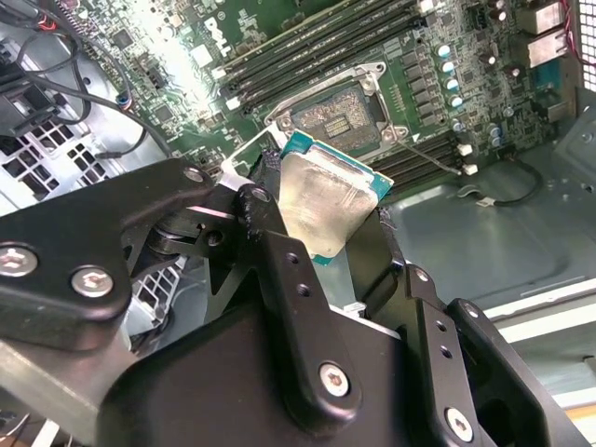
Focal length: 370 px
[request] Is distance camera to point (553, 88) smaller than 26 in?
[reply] Yes.
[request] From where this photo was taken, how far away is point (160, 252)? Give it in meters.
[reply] 0.102 m.
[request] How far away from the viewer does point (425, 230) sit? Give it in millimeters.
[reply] 305 mm.
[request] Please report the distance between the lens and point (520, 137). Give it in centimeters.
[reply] 30.5 cm.
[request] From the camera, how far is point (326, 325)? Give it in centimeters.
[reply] 7.3 cm.
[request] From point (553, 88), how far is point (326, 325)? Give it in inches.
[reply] 11.8 in.
